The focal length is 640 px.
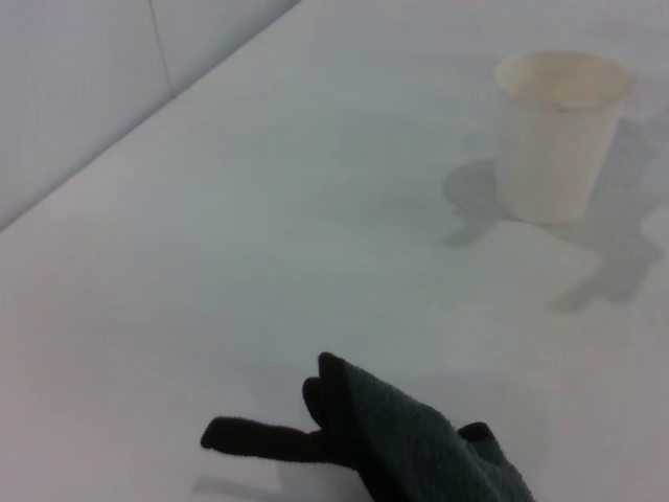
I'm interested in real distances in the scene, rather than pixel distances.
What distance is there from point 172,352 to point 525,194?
215 mm

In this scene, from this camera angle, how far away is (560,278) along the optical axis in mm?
344

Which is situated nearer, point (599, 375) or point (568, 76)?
point (599, 375)

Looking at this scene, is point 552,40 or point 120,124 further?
point 552,40

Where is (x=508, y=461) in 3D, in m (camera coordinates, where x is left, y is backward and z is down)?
(-0.068, -0.241, 0.078)

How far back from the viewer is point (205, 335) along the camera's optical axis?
319 millimetres

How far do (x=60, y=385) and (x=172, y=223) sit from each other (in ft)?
0.434

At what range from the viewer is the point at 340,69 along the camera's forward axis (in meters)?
0.578

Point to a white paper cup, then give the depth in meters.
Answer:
(560, 137), 0.334 meters

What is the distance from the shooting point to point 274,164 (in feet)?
1.476

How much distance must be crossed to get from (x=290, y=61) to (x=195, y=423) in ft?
1.348

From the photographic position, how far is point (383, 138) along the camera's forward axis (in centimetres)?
47.4

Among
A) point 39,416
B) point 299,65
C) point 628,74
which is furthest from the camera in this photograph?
point 299,65

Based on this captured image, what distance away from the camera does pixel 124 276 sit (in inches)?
14.08

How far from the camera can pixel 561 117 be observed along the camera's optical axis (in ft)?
1.067

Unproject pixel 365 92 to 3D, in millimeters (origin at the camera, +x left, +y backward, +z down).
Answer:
(-32, -538, -136)

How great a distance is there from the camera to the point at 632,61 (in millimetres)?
565

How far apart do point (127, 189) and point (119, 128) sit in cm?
8.8
